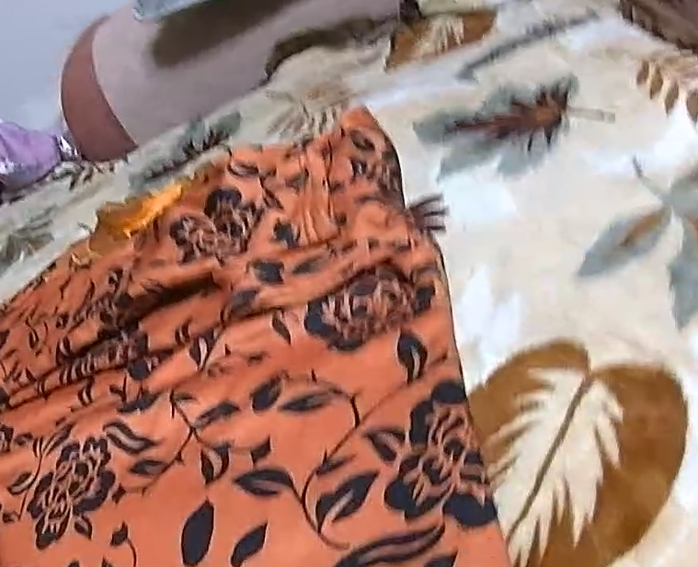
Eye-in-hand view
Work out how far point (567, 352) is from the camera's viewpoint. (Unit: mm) The depth is 245 millimetres.
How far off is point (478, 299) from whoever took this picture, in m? 0.297 metres from the camera.
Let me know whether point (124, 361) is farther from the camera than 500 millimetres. no
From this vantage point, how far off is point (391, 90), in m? That's 0.532 metres.
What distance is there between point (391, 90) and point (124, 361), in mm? The distance is about 353 millimetres.
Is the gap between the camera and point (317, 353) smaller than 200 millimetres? no
